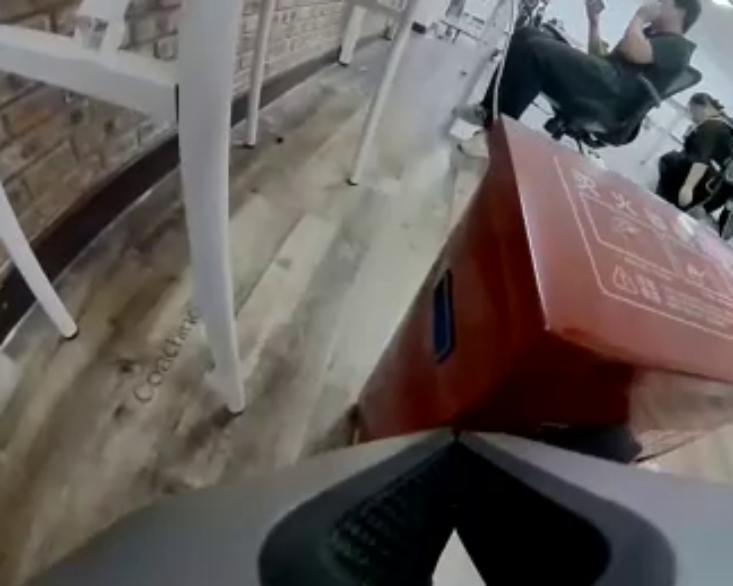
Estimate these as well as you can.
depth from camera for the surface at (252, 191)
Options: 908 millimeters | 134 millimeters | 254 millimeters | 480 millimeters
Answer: 908 millimeters
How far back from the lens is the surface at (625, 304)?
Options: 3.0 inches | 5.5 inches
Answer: 5.5 inches
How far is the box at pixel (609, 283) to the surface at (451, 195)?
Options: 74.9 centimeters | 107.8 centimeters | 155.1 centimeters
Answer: 107.8 centimeters
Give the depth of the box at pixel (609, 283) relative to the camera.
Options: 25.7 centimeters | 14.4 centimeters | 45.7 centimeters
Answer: 14.4 centimeters
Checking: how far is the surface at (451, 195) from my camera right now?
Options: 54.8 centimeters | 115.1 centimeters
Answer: 115.1 centimeters
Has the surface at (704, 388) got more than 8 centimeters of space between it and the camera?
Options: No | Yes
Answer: Yes
